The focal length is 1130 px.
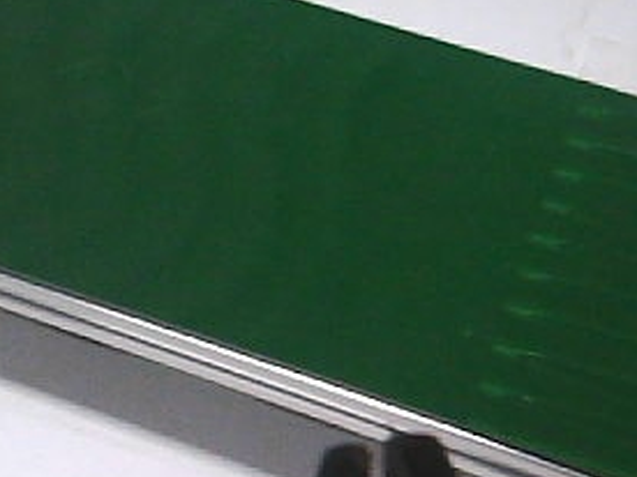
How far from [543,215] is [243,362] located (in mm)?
108

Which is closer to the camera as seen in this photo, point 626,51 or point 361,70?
point 361,70

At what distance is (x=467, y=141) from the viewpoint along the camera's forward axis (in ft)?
1.246

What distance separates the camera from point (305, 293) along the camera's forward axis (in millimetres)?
342

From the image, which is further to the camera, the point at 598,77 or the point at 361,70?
the point at 598,77

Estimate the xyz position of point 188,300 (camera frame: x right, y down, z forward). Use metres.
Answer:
(-0.039, 0.019, 0.341)

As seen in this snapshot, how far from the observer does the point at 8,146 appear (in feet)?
1.243

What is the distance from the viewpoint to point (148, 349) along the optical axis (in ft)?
1.130

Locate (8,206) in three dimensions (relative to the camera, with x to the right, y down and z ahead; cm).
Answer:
(-9.7, -1.0, 36.4)

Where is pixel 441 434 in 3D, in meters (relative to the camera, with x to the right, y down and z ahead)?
(0.034, 0.055, 0.316)

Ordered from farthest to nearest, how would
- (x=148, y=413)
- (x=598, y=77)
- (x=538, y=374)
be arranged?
(x=598, y=77), (x=148, y=413), (x=538, y=374)

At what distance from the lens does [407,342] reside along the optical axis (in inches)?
13.08

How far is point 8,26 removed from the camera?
0.415 meters

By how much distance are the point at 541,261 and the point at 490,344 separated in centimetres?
3.6

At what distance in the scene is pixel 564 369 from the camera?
32.6cm

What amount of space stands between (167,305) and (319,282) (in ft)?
0.151

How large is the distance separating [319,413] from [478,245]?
2.87 inches

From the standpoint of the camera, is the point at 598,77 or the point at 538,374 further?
the point at 598,77

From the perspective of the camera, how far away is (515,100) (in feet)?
1.283

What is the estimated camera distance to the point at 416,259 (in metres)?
0.351

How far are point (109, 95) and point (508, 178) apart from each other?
0.457ft

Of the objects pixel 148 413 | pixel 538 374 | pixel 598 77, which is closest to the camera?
pixel 538 374

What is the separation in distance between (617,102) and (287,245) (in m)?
0.129
